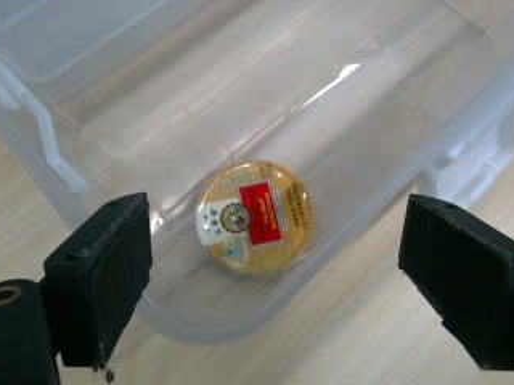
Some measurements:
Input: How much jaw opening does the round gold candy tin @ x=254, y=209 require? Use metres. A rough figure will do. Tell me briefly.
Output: The true width of the round gold candy tin @ x=254, y=209 is 0.07 m.
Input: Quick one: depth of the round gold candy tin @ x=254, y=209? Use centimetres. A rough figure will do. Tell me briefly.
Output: Measured from the camera, the round gold candy tin @ x=254, y=209 is 21 cm away.
